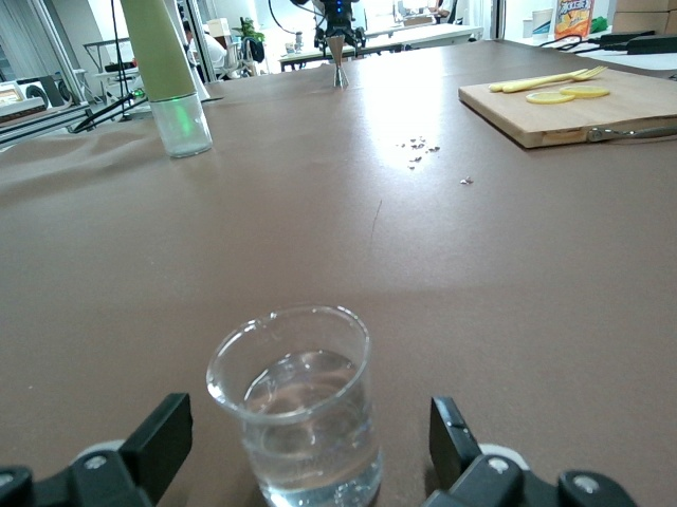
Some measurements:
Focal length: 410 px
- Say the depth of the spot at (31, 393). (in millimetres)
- 210 millimetres
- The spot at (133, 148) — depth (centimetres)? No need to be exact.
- 73 centimetres
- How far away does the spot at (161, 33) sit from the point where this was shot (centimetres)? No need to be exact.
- 55 centimetres
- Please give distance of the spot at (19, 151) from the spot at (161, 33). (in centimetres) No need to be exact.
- 47 centimetres
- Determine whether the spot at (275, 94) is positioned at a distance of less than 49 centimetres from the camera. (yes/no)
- no
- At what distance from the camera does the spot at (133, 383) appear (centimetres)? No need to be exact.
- 21 centimetres
